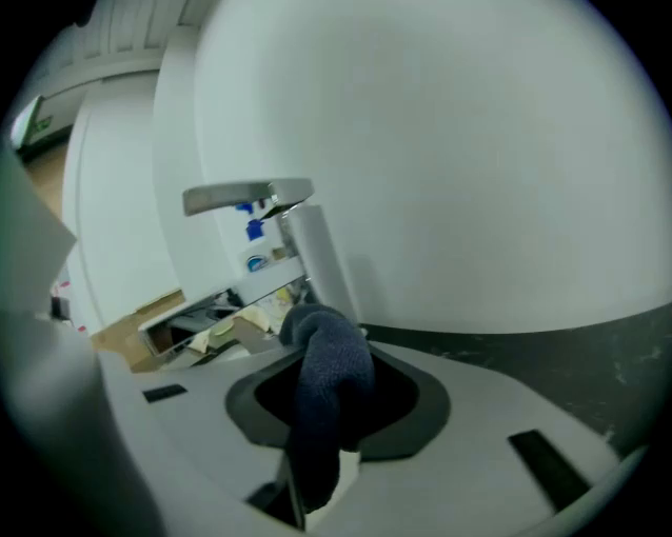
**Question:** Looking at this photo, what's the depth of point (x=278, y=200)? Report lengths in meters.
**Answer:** 0.106

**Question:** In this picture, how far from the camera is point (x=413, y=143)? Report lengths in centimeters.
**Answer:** 10.2

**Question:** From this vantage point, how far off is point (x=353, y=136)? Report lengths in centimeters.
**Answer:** 12.7

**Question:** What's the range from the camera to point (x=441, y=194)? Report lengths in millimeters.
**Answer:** 107

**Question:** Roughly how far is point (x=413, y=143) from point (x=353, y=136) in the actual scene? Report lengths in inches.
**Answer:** 2.3

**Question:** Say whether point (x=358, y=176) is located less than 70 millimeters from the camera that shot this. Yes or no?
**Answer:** no

